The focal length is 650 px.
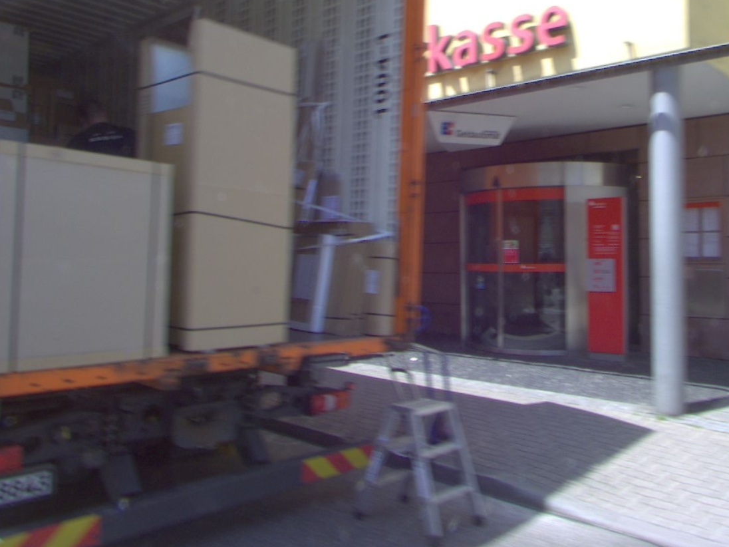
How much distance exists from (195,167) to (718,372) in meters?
6.44

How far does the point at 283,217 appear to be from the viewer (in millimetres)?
3764

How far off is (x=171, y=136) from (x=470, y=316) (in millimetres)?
6893

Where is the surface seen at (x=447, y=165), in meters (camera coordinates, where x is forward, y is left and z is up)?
(10.96, -1.41, 1.76)

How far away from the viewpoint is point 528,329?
11071 millimetres

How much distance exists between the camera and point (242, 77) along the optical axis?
3.54 m

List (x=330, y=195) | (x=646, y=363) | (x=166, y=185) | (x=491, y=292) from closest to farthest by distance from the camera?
1. (x=166, y=185)
2. (x=330, y=195)
3. (x=646, y=363)
4. (x=491, y=292)

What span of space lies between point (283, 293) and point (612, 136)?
21.7 feet

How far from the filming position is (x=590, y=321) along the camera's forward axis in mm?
8114

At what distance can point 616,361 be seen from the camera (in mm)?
7911

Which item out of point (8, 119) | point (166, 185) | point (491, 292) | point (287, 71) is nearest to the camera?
point (166, 185)

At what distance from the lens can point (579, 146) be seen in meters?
9.11

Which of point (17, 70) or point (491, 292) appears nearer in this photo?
point (17, 70)

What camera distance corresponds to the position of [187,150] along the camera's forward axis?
3497mm

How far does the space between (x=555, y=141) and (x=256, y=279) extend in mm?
6963

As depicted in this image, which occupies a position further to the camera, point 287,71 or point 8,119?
point 8,119

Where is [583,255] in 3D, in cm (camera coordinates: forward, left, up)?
(838, -290, 22)

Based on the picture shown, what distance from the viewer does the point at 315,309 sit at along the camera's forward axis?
14.9 feet

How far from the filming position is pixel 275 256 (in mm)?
3726

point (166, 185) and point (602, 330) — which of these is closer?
point (166, 185)

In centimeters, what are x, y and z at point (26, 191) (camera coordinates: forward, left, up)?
(288, 136, 32)

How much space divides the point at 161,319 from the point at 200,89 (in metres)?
1.11

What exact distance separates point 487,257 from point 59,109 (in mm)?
6381
